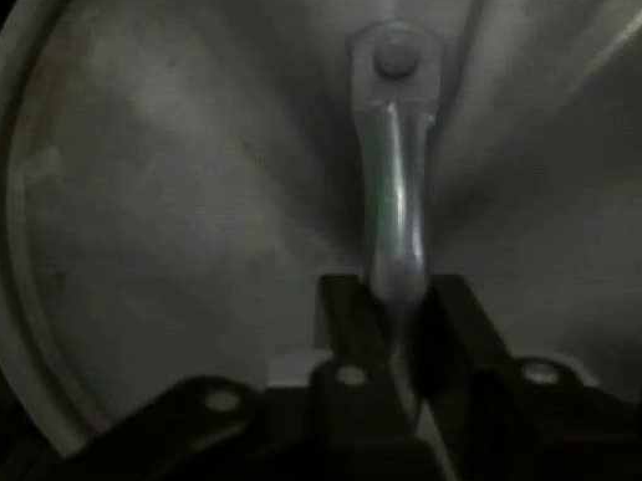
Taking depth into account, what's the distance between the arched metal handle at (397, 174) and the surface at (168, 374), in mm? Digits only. 66
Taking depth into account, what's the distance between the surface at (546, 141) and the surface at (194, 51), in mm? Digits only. 72
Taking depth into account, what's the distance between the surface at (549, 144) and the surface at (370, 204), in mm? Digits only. 40
